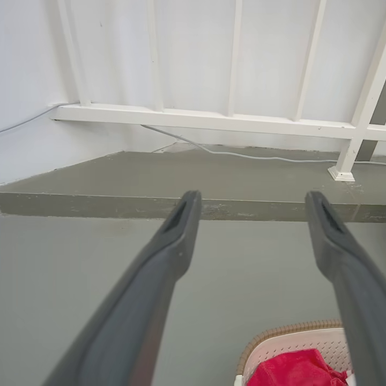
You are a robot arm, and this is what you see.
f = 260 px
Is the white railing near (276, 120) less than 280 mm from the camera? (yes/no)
no
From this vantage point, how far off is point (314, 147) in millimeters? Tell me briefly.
Depth: 948 mm.
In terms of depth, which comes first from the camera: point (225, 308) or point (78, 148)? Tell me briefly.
Looks like point (225, 308).
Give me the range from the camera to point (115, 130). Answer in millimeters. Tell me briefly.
About 867 mm.
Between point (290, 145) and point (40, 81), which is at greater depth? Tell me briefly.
Point (290, 145).
